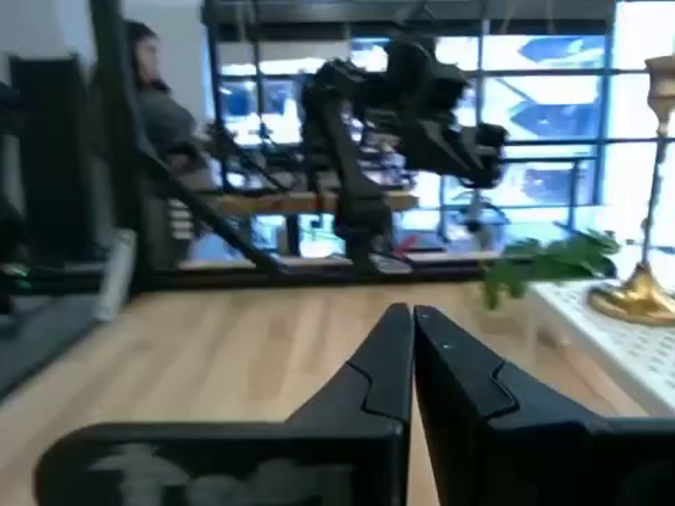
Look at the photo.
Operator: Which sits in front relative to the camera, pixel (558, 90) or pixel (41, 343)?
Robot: pixel (41, 343)
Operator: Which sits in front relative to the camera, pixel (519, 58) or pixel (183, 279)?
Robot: pixel (183, 279)
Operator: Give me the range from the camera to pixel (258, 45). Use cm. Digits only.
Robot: 405
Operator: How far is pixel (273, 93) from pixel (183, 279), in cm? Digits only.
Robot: 332
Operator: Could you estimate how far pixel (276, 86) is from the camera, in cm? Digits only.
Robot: 381
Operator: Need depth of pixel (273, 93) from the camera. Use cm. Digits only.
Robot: 382
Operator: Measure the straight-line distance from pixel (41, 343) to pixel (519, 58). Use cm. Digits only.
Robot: 456
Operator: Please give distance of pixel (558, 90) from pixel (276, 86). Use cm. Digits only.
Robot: 267
